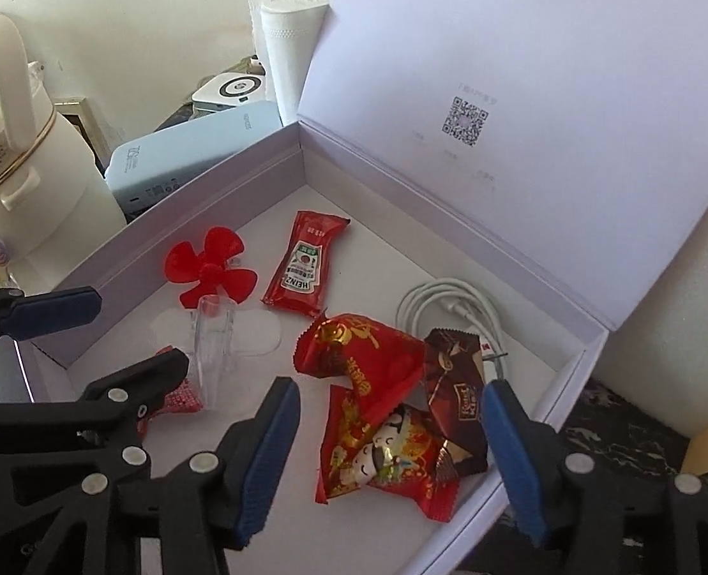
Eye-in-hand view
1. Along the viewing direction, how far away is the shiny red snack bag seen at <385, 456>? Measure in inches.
Looks like 6.1 inches.
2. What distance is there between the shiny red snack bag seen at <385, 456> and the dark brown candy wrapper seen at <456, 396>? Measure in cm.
About 4.0 centimetres apart.
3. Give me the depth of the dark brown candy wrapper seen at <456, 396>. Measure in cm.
16.3 centimetres from the camera.
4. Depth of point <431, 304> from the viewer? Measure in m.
Looks like 0.217 metres.
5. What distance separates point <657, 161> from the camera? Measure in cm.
About 11.3 centimetres.
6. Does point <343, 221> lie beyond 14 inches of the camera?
No.
